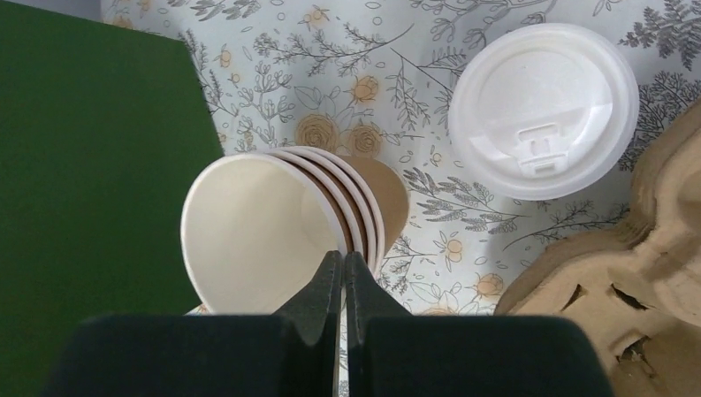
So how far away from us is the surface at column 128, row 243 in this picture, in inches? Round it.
10 in or so.
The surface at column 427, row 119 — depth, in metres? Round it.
Around 0.27 m.
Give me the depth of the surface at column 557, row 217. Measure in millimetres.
The surface at column 557, row 217 sits about 255 mm away.
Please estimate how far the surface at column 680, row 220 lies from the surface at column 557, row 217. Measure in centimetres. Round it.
approx 8 cm
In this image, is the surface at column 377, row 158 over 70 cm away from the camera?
Nope.
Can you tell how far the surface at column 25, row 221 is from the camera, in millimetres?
It's 194 mm away.
